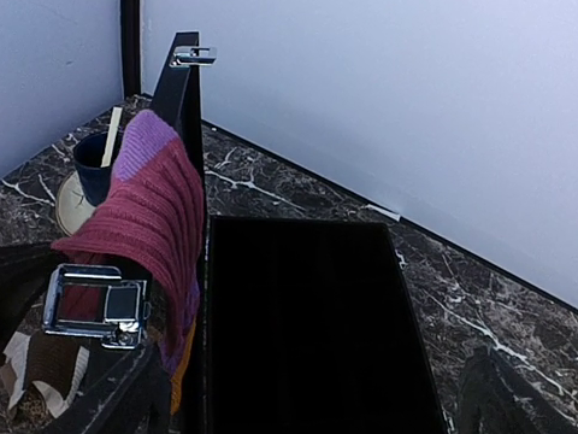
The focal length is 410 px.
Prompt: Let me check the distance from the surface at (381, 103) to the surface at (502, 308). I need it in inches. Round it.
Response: 15 inches.

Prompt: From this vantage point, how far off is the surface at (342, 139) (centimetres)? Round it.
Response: 68 centimetres.

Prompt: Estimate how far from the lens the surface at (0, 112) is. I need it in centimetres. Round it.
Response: 58 centimetres.

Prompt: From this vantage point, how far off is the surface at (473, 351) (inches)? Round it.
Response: 3 inches.

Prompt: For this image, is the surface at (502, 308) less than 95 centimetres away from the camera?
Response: Yes.

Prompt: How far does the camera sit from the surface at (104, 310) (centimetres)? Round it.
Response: 14 centimetres.

